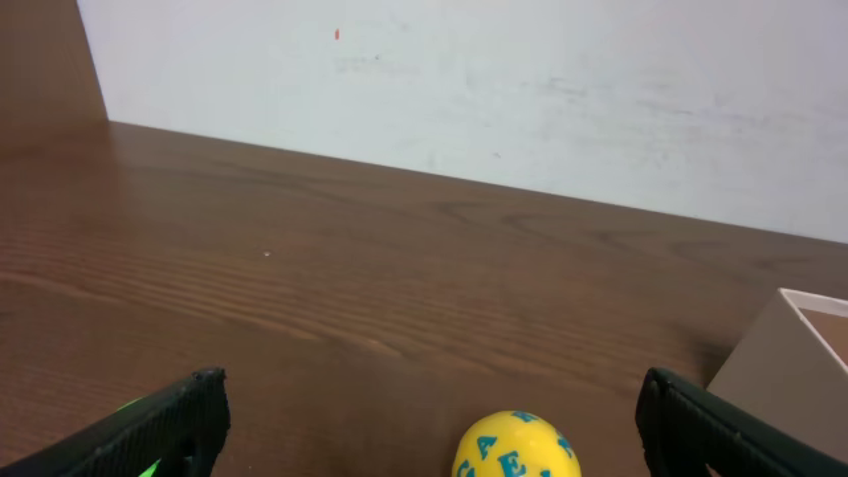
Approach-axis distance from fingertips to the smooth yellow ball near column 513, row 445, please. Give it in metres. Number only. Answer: 0.069
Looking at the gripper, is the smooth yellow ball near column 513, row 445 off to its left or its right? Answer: right
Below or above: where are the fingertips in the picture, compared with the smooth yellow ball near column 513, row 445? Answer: above
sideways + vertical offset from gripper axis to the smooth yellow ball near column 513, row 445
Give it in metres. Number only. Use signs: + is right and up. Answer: (0.042, -0.105)
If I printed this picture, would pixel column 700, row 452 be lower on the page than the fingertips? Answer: yes
